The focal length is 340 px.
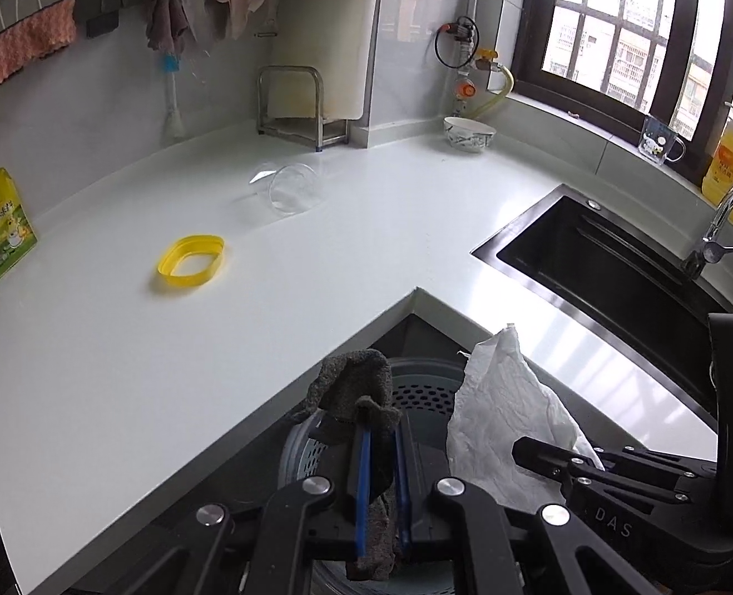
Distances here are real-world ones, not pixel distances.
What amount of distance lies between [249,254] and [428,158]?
42.2 centimetres

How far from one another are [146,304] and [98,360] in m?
0.08

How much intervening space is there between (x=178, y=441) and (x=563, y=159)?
857 mm

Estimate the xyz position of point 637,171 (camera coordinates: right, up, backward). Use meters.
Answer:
(0.580, 0.297, -0.534)

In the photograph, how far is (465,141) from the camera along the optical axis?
2.142 ft

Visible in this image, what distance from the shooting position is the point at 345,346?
11.24 inches

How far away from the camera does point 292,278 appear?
336mm

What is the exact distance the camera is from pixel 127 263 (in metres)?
0.35

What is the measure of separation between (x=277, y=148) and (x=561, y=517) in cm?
70.8

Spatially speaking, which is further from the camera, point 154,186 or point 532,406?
point 154,186

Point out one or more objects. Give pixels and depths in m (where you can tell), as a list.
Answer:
- grey perforated trash bin (427, 395): 0.378 m
- yellow plastic ring (191, 256)
- tap (712, 250)
- dark grey rag (357, 387): 0.126 m
- rack (319, 110): 0.551 m
- clear plastic cup (293, 190)

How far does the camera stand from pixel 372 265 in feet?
1.17

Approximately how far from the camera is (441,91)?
0.72 metres

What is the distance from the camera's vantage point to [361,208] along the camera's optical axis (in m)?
0.45

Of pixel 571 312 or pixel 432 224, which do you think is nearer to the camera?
pixel 571 312

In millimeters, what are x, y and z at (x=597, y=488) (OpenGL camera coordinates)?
(96, -76, -100)

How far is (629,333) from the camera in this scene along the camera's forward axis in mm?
585
